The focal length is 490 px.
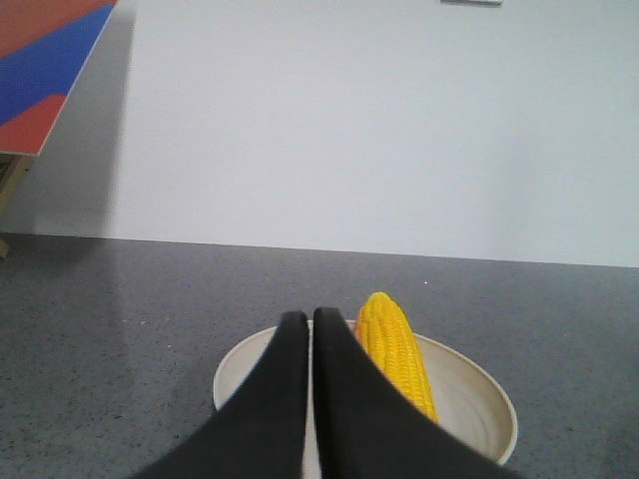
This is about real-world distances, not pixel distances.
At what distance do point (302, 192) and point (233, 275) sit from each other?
0.587ft

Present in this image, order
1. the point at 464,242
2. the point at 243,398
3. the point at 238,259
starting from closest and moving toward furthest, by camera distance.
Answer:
the point at 243,398
the point at 238,259
the point at 464,242

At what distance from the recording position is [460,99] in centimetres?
69.1

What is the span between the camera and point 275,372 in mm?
85

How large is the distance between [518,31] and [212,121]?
0.438 metres

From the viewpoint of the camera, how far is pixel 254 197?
712mm

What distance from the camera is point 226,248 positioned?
0.695 meters

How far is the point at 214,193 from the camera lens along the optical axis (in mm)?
706

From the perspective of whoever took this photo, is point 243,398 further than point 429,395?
No

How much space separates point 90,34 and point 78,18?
0.023 metres

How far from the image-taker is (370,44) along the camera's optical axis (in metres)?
0.668

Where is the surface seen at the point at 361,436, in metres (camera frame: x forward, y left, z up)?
(0.065, -0.007, -0.028)

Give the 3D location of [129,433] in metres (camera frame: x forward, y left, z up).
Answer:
(0.316, 0.112, -0.135)

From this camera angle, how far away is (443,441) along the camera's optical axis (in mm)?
64

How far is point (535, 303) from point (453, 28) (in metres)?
0.377

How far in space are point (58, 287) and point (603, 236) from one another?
757 millimetres

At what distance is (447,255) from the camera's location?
2.447 feet

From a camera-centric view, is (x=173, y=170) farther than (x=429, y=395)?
Yes

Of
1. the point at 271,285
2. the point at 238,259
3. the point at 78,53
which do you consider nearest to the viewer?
the point at 78,53

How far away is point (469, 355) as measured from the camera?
455 mm

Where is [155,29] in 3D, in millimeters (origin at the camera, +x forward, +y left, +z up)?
(649, 197, 253)

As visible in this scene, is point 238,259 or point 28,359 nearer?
point 28,359

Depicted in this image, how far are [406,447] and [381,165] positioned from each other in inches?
26.10
